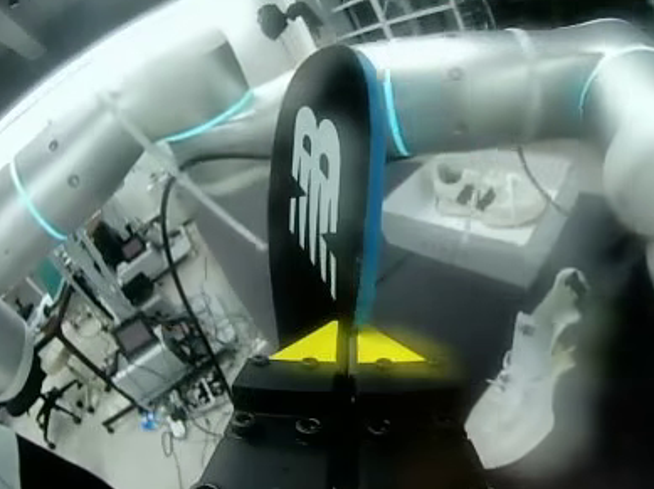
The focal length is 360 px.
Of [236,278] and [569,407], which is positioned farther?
[236,278]

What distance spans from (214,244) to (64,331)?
3.737 meters

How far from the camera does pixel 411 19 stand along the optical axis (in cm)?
356.1

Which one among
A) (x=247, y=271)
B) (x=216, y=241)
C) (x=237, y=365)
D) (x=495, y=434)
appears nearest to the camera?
(x=495, y=434)

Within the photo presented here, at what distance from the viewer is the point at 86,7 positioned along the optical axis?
297.3 centimetres

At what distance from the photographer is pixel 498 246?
54.8 cm

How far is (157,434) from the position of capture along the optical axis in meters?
1.671

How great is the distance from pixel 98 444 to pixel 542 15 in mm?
6334

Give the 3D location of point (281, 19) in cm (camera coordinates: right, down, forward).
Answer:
(-67.1, -300.6, 408.8)

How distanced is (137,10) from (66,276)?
141.74 inches

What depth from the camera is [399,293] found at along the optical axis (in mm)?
708

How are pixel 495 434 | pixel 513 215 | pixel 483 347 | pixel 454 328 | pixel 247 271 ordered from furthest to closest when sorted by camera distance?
pixel 247 271
pixel 513 215
pixel 454 328
pixel 483 347
pixel 495 434

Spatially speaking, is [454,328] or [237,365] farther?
[237,365]

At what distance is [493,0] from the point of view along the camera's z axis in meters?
2.643

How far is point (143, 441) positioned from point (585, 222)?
228.8 centimetres

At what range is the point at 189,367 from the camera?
188.9 cm

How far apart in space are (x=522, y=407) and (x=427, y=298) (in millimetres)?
339

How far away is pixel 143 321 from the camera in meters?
1.790

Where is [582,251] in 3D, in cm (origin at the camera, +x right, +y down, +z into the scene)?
(47.1, 2.9, 53.9)

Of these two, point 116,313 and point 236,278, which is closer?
point 236,278

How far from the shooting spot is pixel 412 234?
0.736m

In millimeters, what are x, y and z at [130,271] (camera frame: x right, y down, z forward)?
(-1813, 301, 2931)

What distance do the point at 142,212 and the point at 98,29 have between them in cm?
246.3
